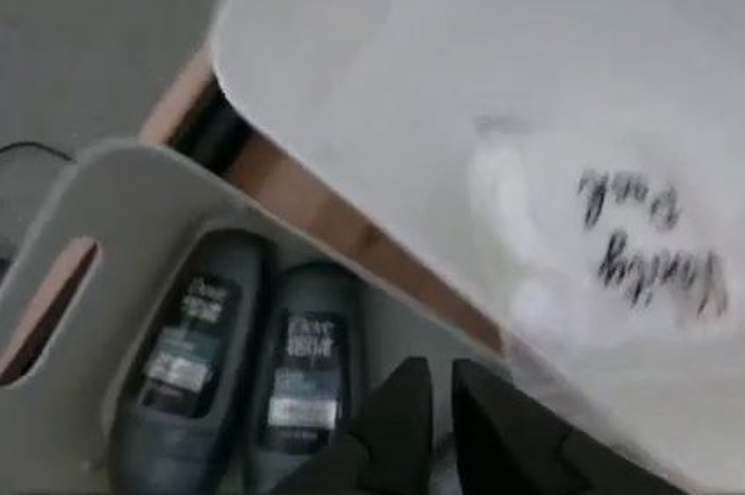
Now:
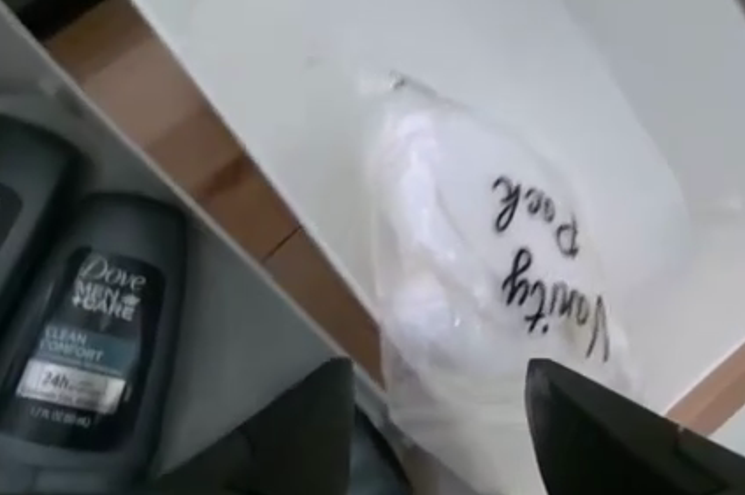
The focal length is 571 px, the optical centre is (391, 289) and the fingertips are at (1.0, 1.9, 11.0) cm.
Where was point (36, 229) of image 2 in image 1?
[254, 305]
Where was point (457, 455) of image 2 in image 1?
[585, 417]
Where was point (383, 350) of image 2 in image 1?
[505, 343]
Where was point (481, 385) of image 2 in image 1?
[597, 356]
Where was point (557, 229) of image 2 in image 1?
[651, 205]
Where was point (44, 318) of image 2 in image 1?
[273, 367]
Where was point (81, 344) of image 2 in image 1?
[301, 381]
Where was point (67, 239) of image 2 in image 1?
[276, 308]
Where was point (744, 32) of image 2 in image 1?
out of view
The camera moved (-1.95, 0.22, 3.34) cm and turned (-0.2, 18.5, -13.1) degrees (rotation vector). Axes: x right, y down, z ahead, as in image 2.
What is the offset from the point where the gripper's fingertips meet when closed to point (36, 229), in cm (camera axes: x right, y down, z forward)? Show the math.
In image 1: (254, 305)
Lens distortion: small, but the point shifts too little to triangulate reliably
Depth by eye ≈ 14.7 cm
Right of the camera ≈ -9.3 cm
Down from the camera ≈ -1.6 cm
From the fingertips = (right, down, depth) − fingertips = (-9.3, -1.6, 14.7) − (1.0, 1.9, 11.0) = (-10.3, -3.5, 3.7) cm
Would closing now pinch that exact spot? no
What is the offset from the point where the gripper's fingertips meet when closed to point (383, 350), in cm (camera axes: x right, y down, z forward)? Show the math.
In image 1: (505, 343)
Lens distortion: small
Without the rotation = (505, 343) rotated by (0.2, -18.5, 13.1) degrees = (305, 344)
Disparity in x = 305 − 383 = -78 px
Pixels from centre = 305 − 391 = -86 px
Depth = (focal length × move right − pixels from centre × move ahead) / disparity = (571 × (-1.95) − (-86) × 3.34) / (-78) = (-1113.45 − (-287.24)) / (-78) = -826.21 / (-78) = 10.6 cm
Right of the camera = (x − centre x) × depth / focal length = (383 − 391) × 10.6 / 571 = -0.1 cm
Down from the camera = (y − centre y) × depth / focal length = (350 − 289) × 10.6 / 571 = 1.1 cm
From the fingertips = (right, down, depth) − fingertips = (-0.1, 1.1, 10.6) − (1.0, 1.9, 11.0) = (-1.1, -0.8, -0.4) cm
Would closing now pinch that exact spot? yes
